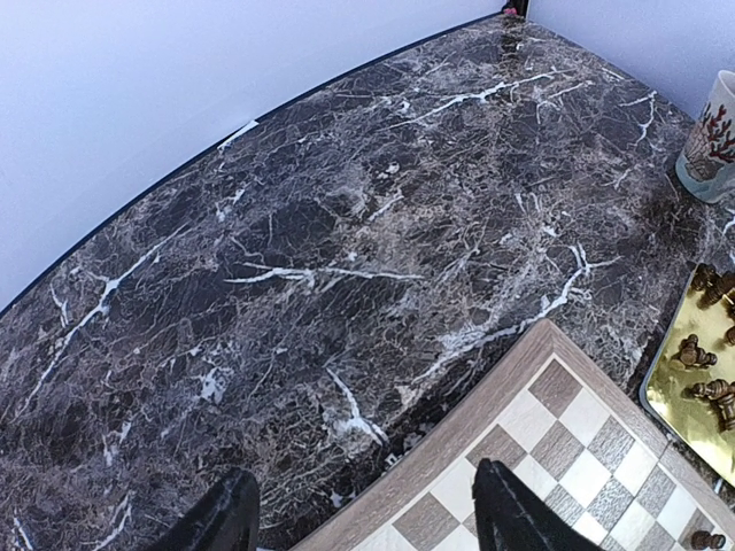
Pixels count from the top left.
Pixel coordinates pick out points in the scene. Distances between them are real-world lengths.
How much distance lies between point x=454, y=411 and point x=559, y=67, point to point? A rough figure will do. 514 millimetres
How far is point x=401, y=78 from me, looking through this camera? A rough figure will do. 464 millimetres
What's the distance from my viewpoint to point x=256, y=189? A rough figure will do. 385 millimetres
Depth reading at point x=559, y=67? A rough figure will do. 470 millimetres
Camera distance of point x=371, y=229? A rough figure will do. 350 millimetres
Work out how far point x=285, y=116 is from the camera's viewpoint. A rough figure will do. 442 millimetres
Does point x=454, y=411 fall at a range of less than 460 millimetres from the camera? Yes or no? Yes
